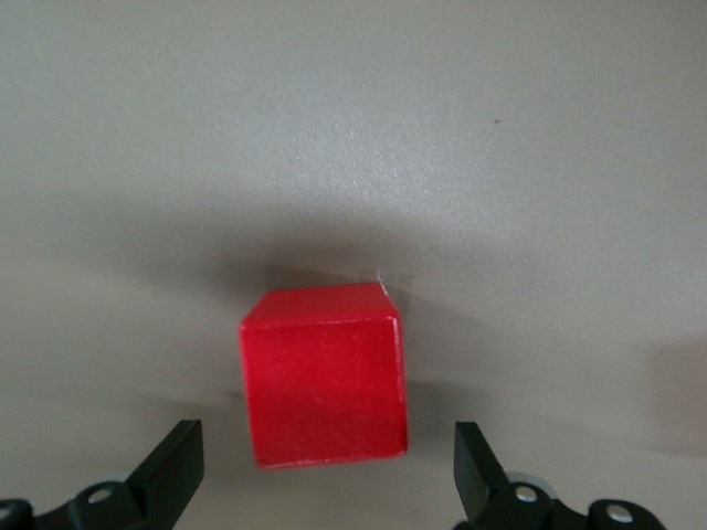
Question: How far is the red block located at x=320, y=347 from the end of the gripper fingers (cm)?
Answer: 5.1 centimeters

